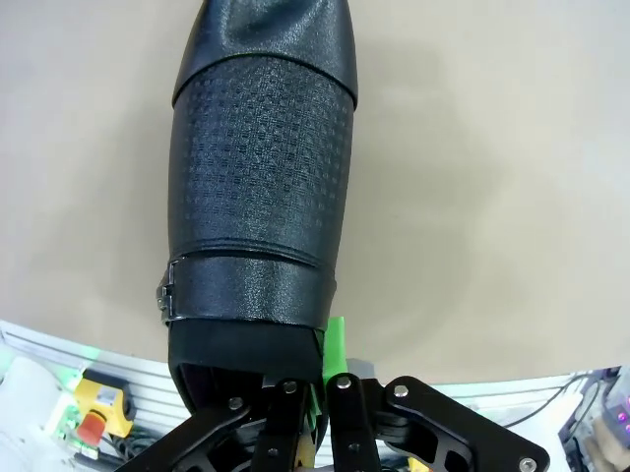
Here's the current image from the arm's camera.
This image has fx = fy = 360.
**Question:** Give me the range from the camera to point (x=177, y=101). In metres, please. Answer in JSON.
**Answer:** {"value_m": 0.134}

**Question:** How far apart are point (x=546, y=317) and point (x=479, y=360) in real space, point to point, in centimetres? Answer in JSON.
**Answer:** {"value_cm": 6.3}

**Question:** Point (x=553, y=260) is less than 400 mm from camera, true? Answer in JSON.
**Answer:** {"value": true}

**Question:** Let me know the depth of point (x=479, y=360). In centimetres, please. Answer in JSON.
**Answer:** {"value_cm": 24.6}

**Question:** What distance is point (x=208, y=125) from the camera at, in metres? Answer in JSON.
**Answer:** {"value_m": 0.124}

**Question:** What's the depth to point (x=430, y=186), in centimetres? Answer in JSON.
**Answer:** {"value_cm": 18.8}

